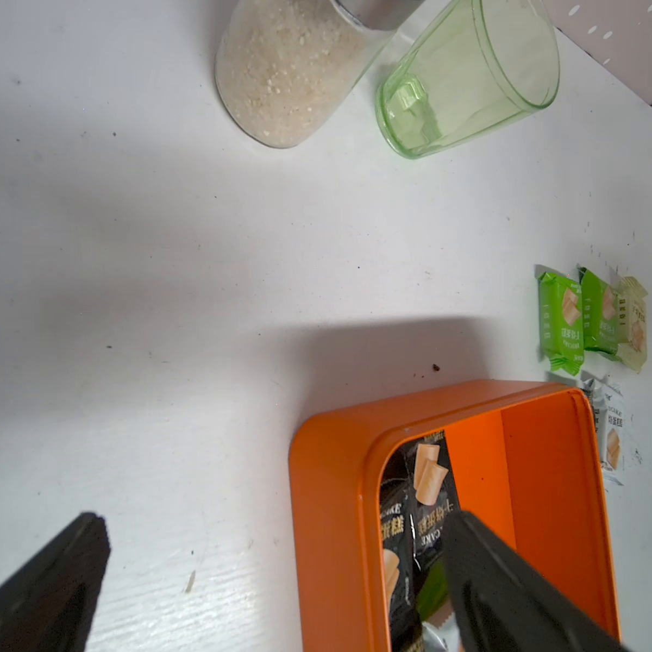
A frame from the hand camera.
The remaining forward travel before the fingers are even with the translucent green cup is 15.1 cm.
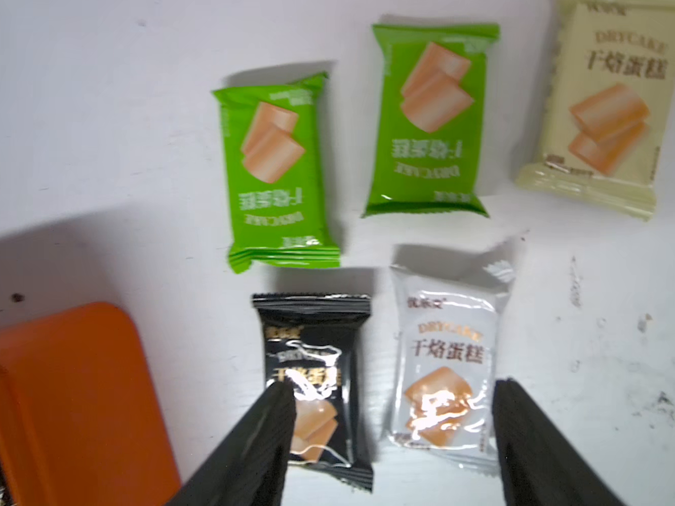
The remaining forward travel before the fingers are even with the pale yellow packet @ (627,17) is 8.5 cm.
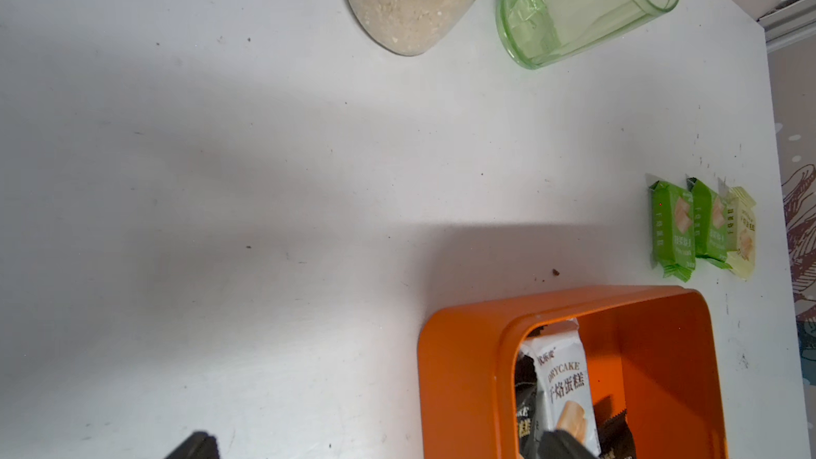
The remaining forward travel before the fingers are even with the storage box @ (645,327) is 13.8 cm.
